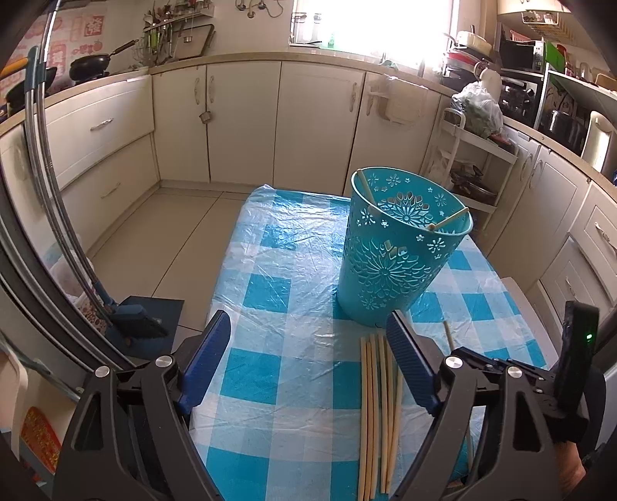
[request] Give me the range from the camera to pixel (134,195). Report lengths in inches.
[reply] Approximately 40.6 in.
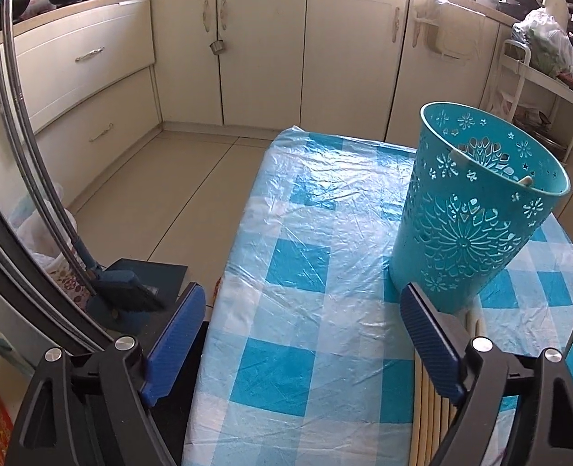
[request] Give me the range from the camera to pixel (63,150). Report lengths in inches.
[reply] Approximately 29.0 in.
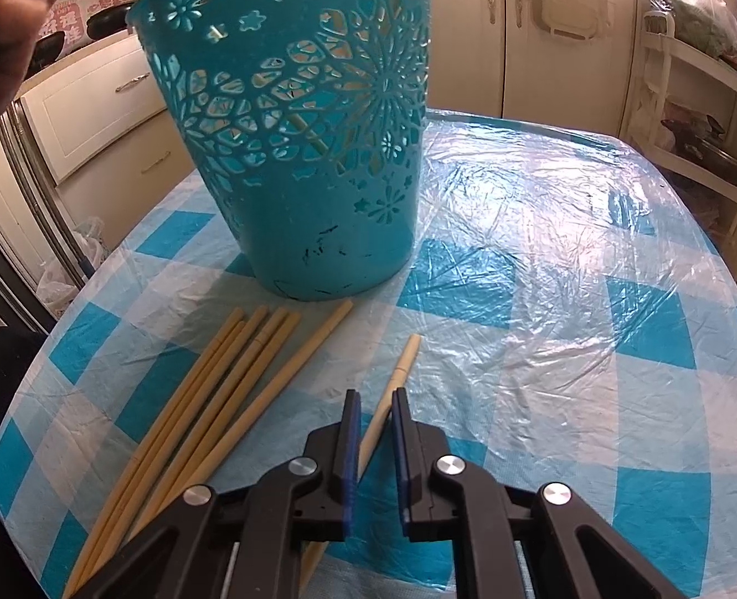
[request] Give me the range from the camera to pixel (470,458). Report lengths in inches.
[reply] Approximately 4.3 in.
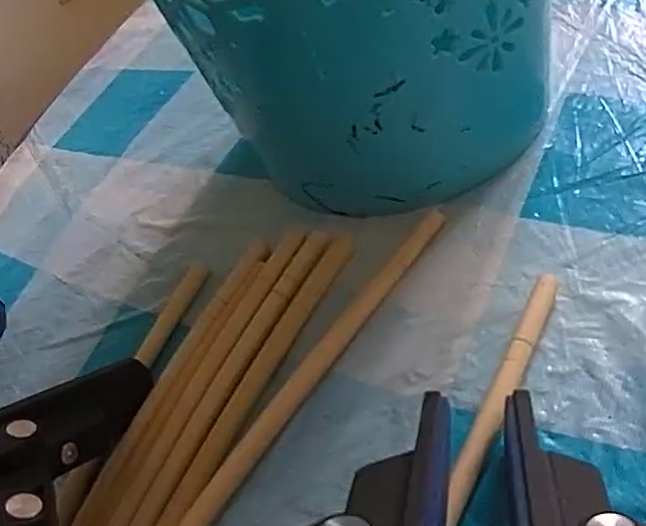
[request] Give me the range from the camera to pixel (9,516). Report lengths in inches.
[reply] Approximately 3.6 in.
